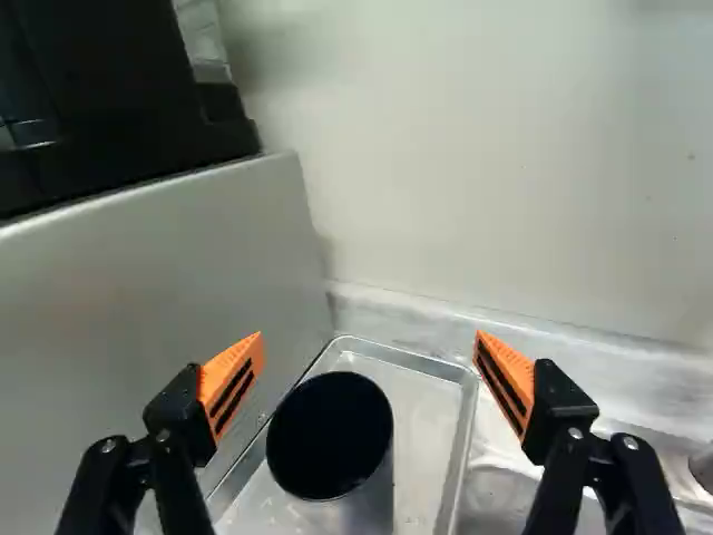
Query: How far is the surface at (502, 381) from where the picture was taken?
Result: Its depth is about 0.142m.
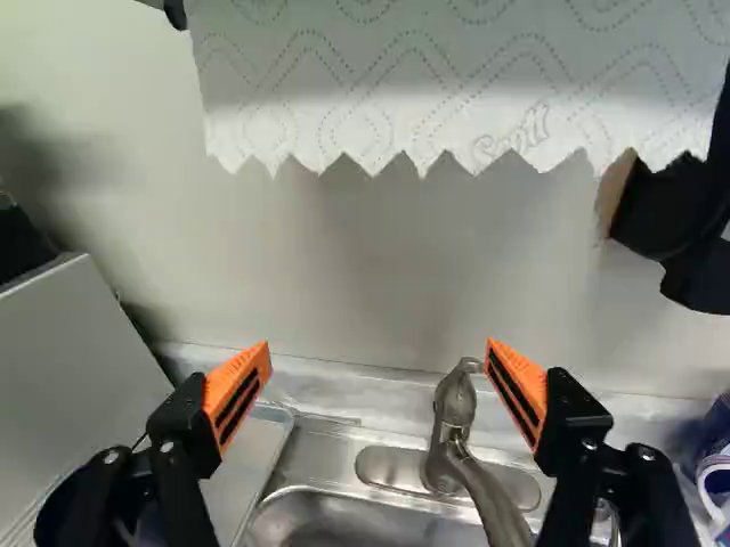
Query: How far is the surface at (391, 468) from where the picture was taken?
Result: Its depth is about 0.413m.
